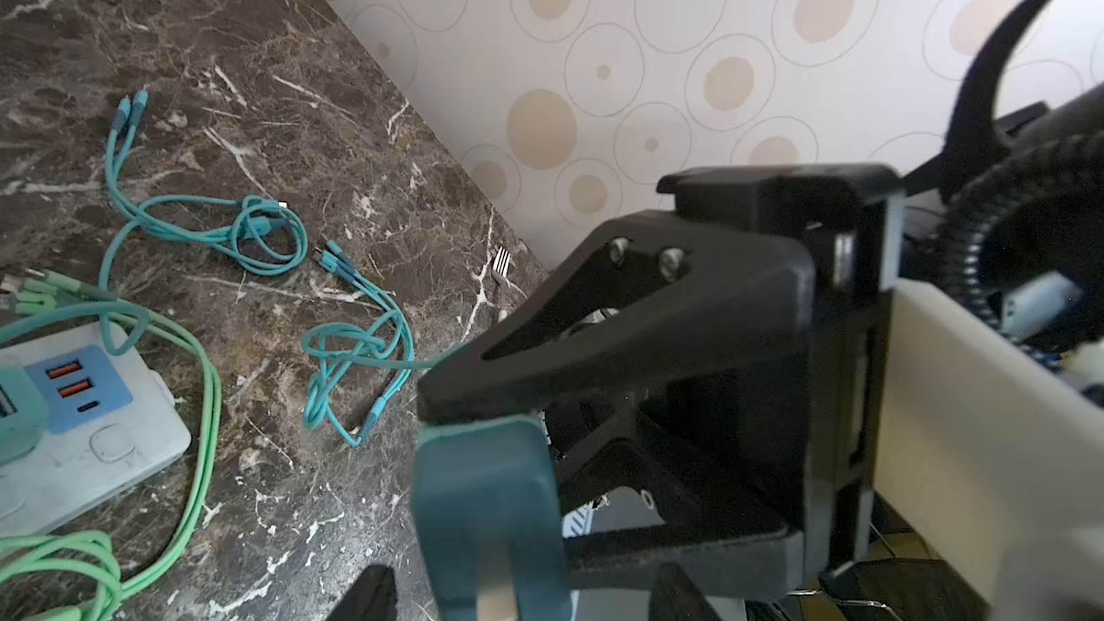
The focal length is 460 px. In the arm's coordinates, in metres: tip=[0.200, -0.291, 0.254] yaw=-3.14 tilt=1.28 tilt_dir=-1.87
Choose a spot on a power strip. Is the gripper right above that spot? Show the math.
Power strip: at (116, 434)
Where the gripper would land: (516, 591)
Gap right in the picture ≈ -0.069 m
Gap up in the picture ≈ 0.088 m
Picture right, in the arm's axes = (cos(yaw), sin(yaw)) = (cos(-3.14), sin(-3.14)) = (-1.000, -0.002)
Picture up, in the arm's axes = (-sin(yaw), cos(yaw)) = (0.002, -1.000)
Move = gap right × picture right + gap up × picture up = -0.069 × (-1.000, -0.002) + 0.088 × (0.002, -1.000) = (0.069, -0.088) m
Goal = tip + move = (0.200, -0.291) + (0.069, -0.088) = (0.269, -0.379) m
Length of the move = √(0.069² + (-0.088)²) = 0.112 m
Lined up (within 0.02 m)? 0.112 ≥ 0.02, so no
